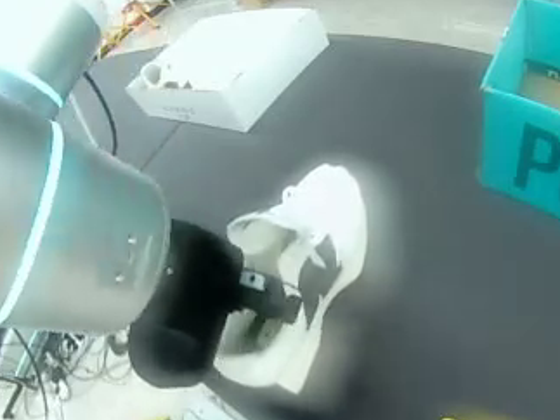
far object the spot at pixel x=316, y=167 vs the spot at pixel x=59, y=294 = The spot at pixel x=316, y=167
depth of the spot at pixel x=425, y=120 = 521 millimeters
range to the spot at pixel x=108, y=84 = 1226 millimeters
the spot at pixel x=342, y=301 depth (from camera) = 413 millimeters
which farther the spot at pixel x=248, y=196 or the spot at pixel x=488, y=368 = The spot at pixel x=248, y=196
